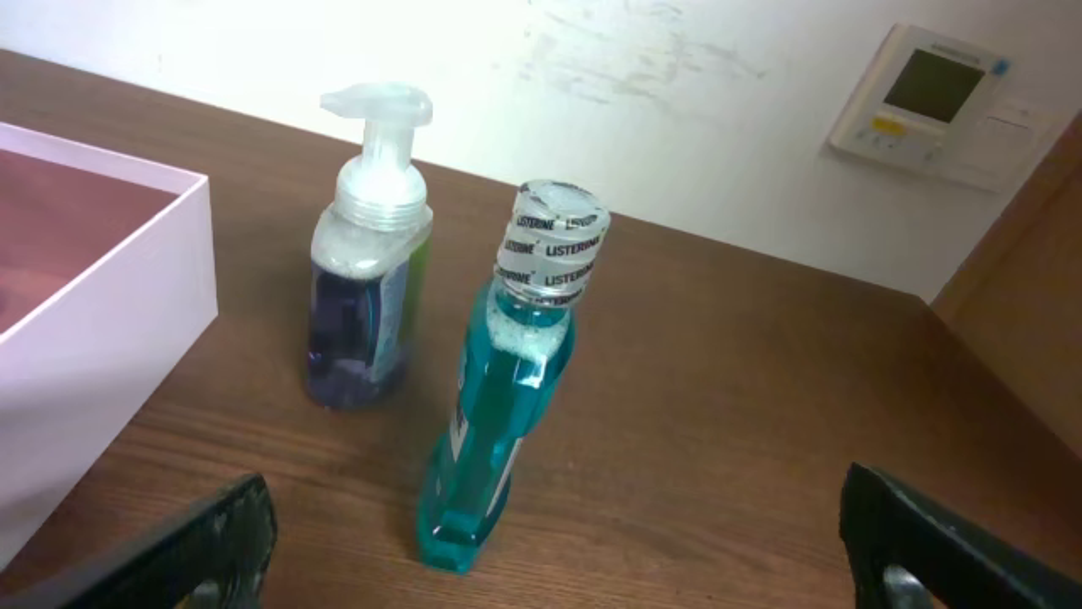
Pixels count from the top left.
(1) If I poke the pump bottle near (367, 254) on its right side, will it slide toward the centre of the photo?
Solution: No
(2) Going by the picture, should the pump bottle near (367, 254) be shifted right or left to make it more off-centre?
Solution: Left
